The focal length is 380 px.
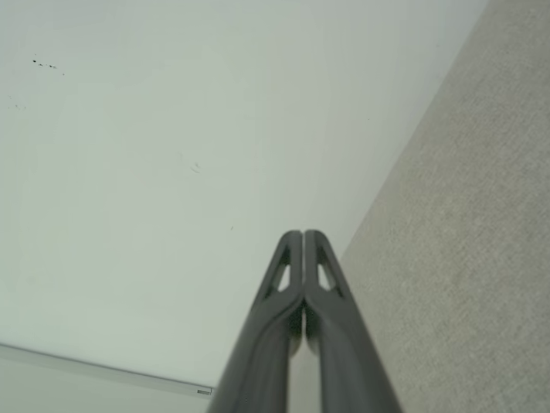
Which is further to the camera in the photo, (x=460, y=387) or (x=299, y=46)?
(x=299, y=46)

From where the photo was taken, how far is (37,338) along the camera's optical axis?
37.06 inches

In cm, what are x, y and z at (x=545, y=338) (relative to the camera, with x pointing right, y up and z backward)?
(12.3, -6.0, -16.1)

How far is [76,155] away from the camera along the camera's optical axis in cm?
67.3

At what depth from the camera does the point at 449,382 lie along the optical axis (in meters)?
0.208

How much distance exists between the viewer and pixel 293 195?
2.210ft

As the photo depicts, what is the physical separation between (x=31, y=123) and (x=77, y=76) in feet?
0.415

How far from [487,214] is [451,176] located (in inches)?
2.19

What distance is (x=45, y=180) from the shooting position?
705 millimetres

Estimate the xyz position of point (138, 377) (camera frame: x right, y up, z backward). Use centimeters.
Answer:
(-35.9, -45.1, -100.1)

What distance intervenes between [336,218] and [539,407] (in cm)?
53.9

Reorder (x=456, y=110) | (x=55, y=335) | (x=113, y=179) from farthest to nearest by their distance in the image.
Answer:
1. (x=55, y=335)
2. (x=113, y=179)
3. (x=456, y=110)

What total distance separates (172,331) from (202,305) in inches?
4.80

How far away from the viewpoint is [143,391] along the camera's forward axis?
1008 mm

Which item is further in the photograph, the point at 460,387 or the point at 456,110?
the point at 456,110

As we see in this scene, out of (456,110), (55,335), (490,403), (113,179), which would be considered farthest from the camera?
(55,335)

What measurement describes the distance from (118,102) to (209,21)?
0.641 ft

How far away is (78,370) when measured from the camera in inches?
38.44

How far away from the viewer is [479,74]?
0.280 metres

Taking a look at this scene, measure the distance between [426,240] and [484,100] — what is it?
107 millimetres

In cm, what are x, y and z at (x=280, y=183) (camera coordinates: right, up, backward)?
(0.9, 4.0, -66.5)

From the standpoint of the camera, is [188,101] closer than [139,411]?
Yes

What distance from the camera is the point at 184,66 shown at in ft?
1.893
